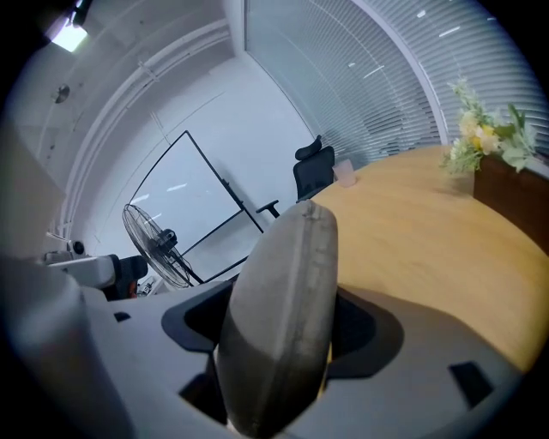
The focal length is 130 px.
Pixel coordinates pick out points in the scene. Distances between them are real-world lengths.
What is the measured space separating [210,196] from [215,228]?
0.299m

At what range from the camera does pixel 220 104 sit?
43.07 inches

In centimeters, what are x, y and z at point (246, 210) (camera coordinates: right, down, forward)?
(-26.7, -7.5, 111.1)

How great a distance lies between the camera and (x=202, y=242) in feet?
4.833

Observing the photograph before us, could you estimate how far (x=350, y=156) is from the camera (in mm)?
905

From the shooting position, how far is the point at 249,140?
1.249m

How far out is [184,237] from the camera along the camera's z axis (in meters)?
1.143

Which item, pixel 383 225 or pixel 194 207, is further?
pixel 194 207

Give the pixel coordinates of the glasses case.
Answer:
(283,300)

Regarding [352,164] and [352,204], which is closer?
[352,204]

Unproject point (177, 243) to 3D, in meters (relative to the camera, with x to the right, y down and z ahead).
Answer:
(-1.044, 0.253, 1.158)

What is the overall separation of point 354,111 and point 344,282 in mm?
941

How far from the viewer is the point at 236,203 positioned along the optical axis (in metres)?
1.089

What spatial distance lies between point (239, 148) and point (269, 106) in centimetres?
57.7

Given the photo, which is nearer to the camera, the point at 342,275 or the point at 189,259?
the point at 342,275

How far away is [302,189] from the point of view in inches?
48.21

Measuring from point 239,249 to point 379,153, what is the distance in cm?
164.9

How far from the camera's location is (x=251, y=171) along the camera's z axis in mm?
1353
